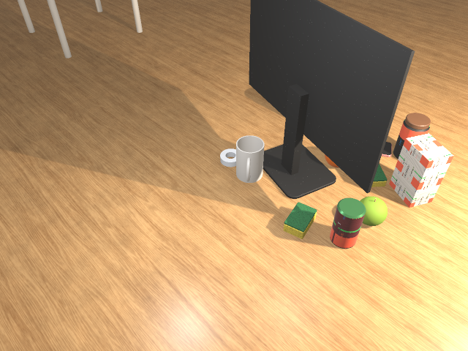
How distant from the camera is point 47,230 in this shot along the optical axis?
104.2 cm

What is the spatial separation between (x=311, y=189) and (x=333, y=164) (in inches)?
4.54

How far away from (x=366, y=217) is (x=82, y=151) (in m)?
0.890

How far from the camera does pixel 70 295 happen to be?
0.904 metres

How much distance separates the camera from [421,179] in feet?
3.334

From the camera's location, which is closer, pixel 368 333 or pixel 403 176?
pixel 368 333

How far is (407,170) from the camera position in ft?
3.486

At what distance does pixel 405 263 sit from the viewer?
3.142 ft

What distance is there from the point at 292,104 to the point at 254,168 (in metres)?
0.210

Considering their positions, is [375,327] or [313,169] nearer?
[375,327]

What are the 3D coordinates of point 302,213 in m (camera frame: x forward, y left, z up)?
(1.031, -0.178, -0.100)

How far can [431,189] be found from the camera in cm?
106.0

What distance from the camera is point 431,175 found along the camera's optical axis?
3.340 feet

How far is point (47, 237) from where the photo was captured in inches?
40.38

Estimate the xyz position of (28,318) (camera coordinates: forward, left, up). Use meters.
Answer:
(0.863, 0.446, -0.311)

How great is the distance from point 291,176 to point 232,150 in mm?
209

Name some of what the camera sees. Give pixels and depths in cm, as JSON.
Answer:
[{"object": "mug", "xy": [249, 160], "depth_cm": 109.1}, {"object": "can", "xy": [347, 222], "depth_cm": 92.2}]

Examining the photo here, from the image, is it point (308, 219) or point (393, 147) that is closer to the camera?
point (308, 219)
